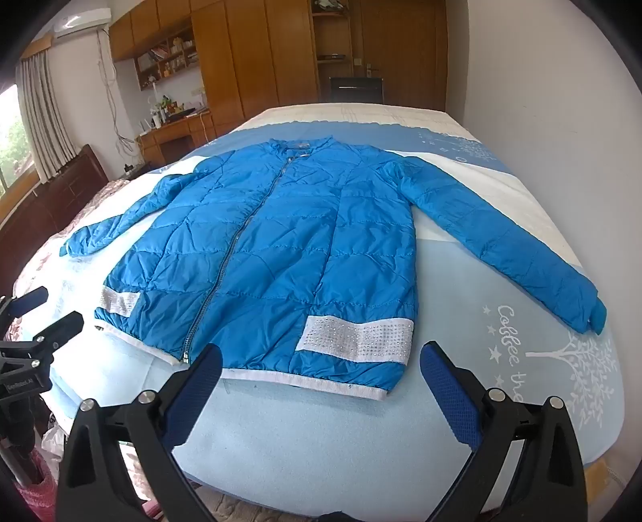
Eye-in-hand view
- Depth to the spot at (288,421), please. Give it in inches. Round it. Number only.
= 7
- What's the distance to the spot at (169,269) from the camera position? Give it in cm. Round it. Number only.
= 30
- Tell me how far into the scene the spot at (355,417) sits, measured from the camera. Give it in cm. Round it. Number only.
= 18
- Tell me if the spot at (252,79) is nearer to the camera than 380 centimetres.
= yes
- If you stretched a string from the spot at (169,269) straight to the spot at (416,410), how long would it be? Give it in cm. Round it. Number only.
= 34
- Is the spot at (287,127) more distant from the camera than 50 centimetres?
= yes
